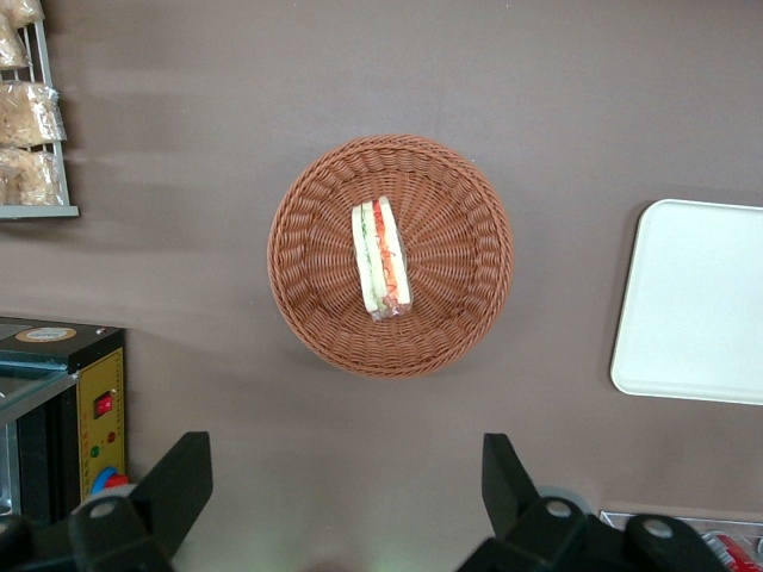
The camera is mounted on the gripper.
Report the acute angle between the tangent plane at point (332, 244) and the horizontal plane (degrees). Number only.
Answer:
2
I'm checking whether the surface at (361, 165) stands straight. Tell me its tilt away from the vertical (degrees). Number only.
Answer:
30
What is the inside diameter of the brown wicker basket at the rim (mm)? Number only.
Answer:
275
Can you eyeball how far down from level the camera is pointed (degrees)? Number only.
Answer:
80
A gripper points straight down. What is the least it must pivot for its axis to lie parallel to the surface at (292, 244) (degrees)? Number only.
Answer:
32
